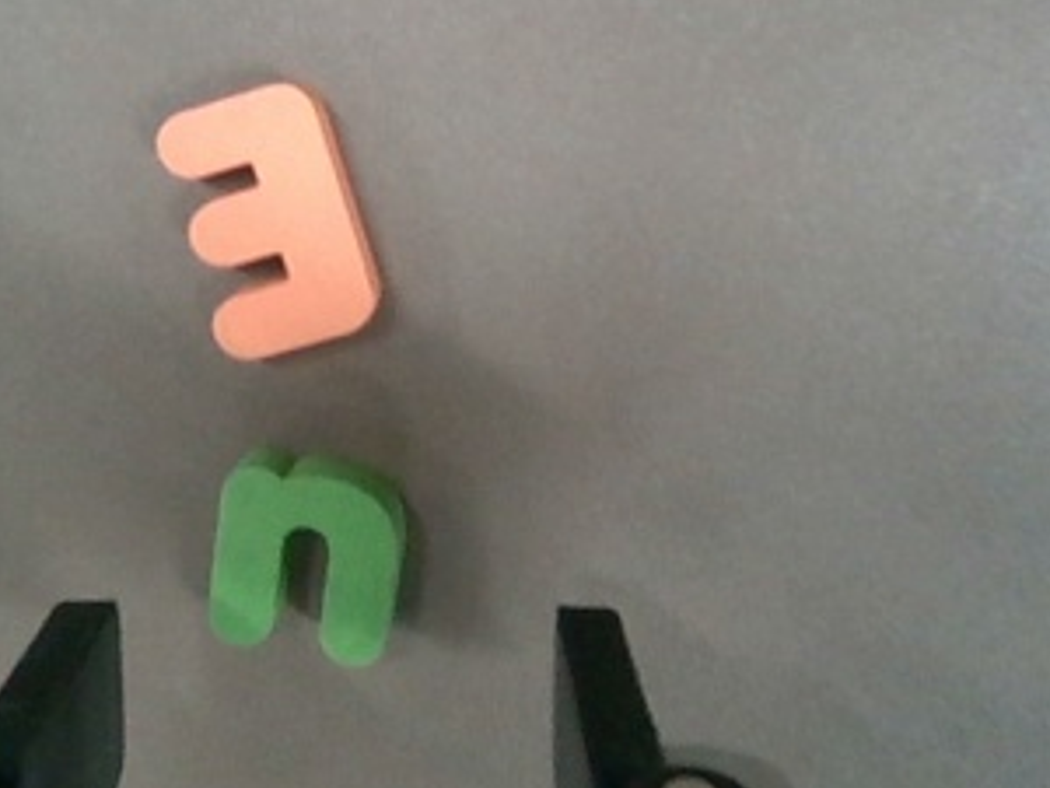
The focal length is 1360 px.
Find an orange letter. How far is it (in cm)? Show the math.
Pixel: (292, 215)
Edge pixels: (231, 96), (308, 343)
Span in the image = sqrt((308 - 231)^2 + (343 - 96)^2) = 259 px
Real span: about 3.2 cm
Distance = focal length * real span / span in the image = 1360 * 3.2 / 259 = 16.8 cm
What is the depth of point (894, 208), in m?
0.165
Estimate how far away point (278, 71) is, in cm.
17.0
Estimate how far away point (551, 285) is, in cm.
17.1
